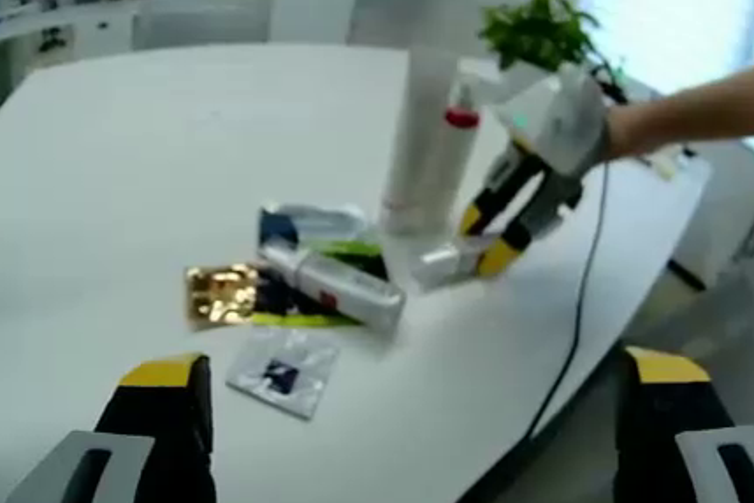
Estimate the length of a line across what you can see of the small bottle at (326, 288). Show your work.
Actual size ≈ 3.6 cm
Edges: (320, 304), (338, 262)
Size in pixels = √((338 - 320)² + (304 - 262)²) = 46 px
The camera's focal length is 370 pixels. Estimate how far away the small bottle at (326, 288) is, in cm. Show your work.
Distance = focal length · actual size / size in pixels = 370 · 3.6 / 46 = 29.0 cm
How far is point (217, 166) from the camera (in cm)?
42.4
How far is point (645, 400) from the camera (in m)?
0.070
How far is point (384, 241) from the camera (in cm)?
37.6
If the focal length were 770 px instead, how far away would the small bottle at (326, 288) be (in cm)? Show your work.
Distance = focal length · actual size / size in pixels = 770 · 3.6 / 46 = 60.3 cm
